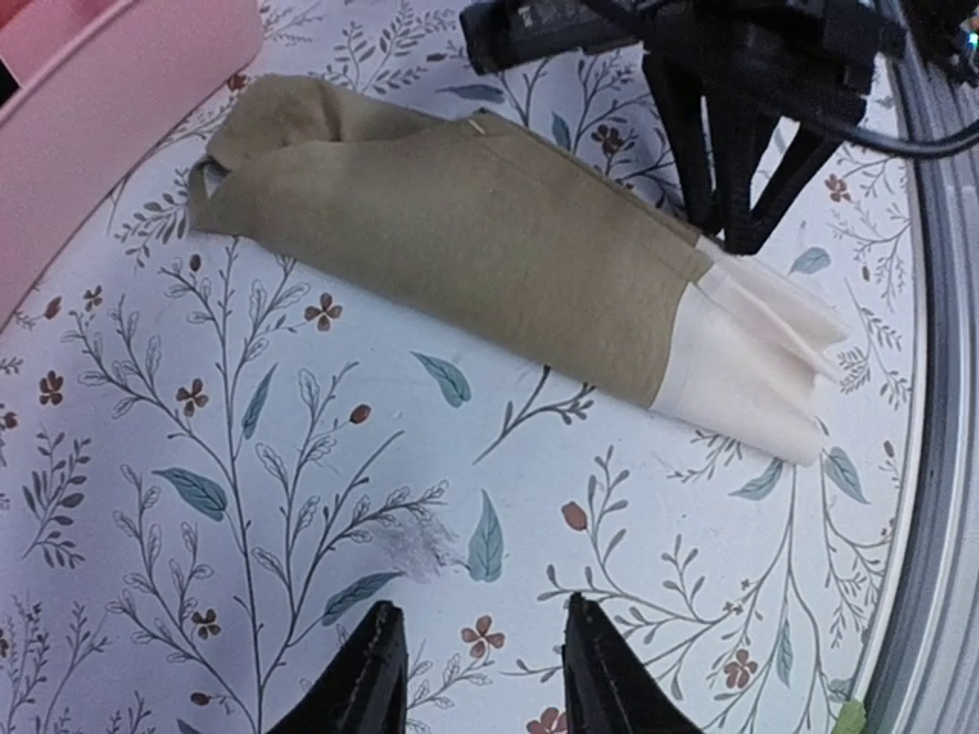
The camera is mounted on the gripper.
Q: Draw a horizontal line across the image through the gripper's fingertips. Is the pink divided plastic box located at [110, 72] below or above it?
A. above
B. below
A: A
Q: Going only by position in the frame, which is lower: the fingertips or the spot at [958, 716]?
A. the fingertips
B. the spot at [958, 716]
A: B
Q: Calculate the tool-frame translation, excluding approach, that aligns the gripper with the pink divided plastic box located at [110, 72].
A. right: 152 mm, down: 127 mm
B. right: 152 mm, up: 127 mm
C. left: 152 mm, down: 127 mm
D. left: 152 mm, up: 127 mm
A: D
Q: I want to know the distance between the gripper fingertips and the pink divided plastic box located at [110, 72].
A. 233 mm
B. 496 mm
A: A
